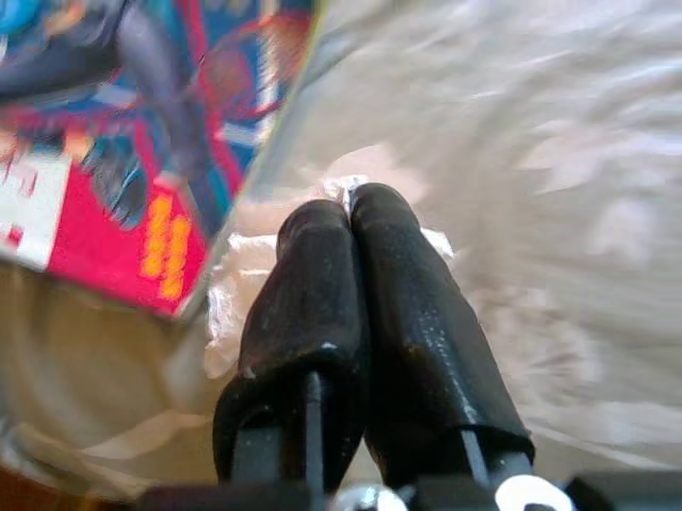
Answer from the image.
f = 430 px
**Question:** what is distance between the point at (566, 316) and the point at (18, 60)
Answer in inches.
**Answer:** Straight line: 8.5 in.

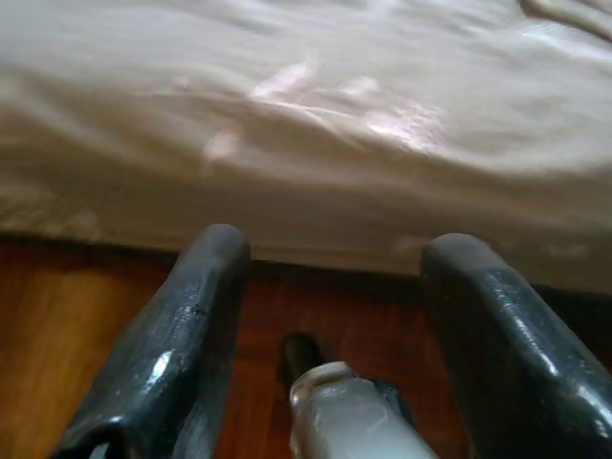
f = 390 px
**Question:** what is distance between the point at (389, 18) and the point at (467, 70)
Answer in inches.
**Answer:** Straight line: 3.3 in.

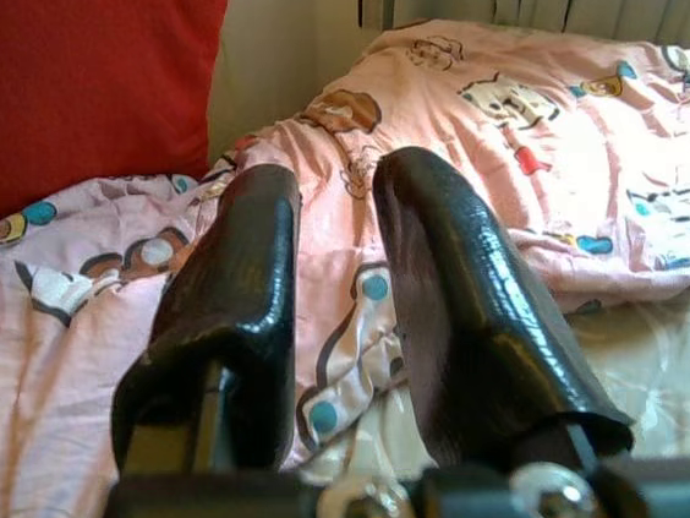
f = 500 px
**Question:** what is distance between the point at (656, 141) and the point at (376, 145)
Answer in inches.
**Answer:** Straight line: 17.8 in.

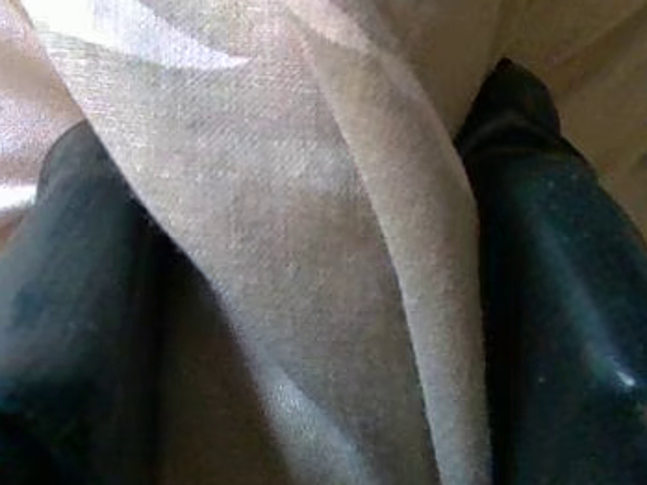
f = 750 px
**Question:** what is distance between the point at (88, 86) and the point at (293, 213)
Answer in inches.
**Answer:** Straight line: 0.9 in.

